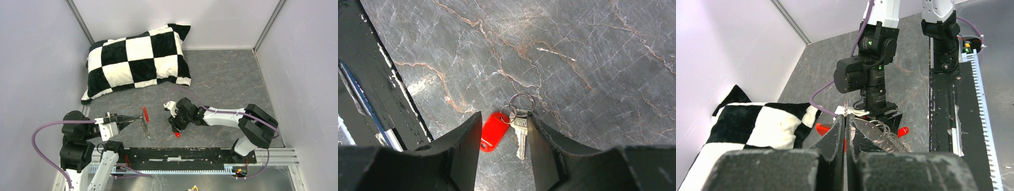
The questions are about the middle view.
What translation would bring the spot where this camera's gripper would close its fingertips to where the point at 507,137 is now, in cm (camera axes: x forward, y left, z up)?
(2.2, -0.2, -2.4)

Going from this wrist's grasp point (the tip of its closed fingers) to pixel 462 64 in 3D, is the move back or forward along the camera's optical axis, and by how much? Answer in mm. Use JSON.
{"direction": "forward", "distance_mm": 18}

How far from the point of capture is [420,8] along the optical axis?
0.167m

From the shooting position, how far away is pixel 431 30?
16.9cm

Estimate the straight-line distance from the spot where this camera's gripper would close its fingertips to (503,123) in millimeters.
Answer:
19

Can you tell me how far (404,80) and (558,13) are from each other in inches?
6.76

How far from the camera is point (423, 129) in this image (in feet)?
0.652

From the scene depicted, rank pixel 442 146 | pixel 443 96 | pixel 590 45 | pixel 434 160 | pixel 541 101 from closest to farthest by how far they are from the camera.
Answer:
pixel 434 160, pixel 442 146, pixel 590 45, pixel 541 101, pixel 443 96

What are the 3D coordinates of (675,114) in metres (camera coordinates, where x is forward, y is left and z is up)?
(0.130, -0.128, -0.014)

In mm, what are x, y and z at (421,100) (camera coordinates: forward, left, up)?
(191, 94, -5)

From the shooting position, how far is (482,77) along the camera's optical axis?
6.50 inches

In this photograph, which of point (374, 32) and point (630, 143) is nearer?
point (630, 143)

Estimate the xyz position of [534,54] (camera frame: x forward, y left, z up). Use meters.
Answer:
(0.148, -0.024, 0.036)

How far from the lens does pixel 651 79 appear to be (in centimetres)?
12.9

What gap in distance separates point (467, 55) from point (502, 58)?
0.035 meters

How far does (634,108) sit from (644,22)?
0.065 metres

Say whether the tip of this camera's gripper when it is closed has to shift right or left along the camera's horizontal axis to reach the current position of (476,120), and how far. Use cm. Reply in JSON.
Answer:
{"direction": "left", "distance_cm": 1.9}

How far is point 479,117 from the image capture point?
13.6cm

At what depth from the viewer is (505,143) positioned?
174mm

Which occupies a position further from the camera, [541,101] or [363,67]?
[363,67]

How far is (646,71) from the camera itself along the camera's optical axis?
0.422ft

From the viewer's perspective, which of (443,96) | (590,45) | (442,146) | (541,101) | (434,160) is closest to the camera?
(434,160)

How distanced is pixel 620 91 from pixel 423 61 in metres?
0.185

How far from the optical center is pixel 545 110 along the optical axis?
0.510ft

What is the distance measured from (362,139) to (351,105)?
0.046 m

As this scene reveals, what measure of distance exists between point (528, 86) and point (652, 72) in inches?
3.71

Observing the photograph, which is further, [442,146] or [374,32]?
[374,32]
